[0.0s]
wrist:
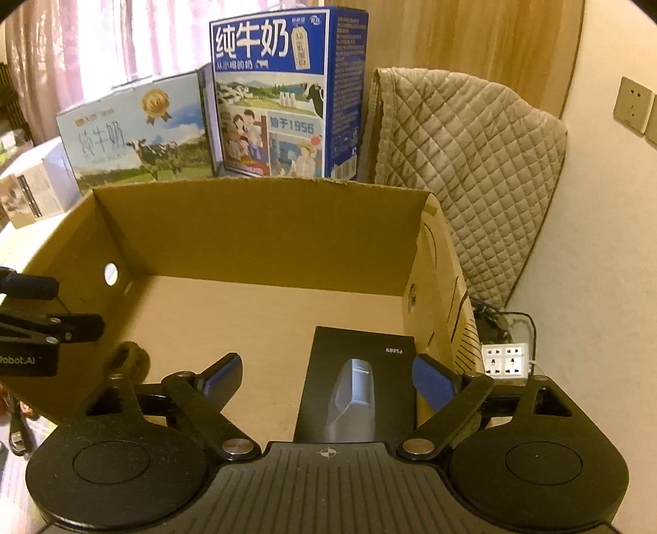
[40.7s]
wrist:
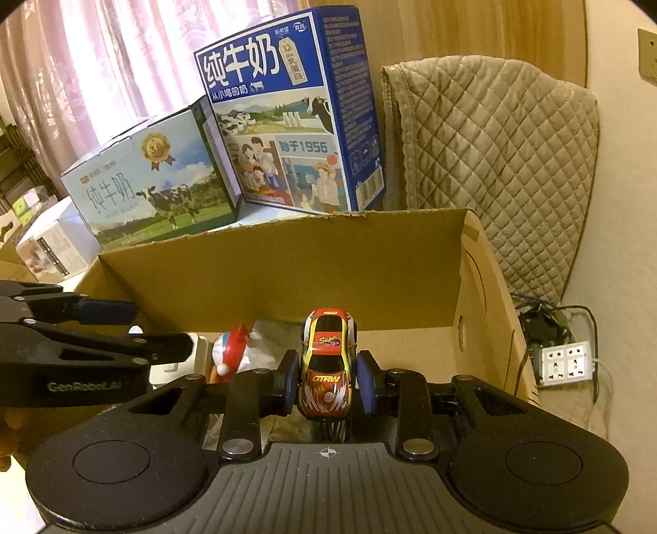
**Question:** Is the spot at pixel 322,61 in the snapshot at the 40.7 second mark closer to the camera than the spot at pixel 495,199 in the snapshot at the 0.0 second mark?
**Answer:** Yes

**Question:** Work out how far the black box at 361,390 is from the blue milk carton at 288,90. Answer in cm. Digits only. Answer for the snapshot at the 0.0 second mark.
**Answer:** 36.1

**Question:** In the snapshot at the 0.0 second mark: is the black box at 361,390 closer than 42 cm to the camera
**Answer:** Yes

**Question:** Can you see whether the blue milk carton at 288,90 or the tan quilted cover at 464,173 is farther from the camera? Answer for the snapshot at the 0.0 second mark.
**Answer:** tan quilted cover

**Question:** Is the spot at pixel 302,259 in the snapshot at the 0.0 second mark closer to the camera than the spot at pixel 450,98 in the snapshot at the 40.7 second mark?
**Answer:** Yes

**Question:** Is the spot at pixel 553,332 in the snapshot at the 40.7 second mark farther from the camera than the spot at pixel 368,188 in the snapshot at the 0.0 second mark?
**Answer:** Yes

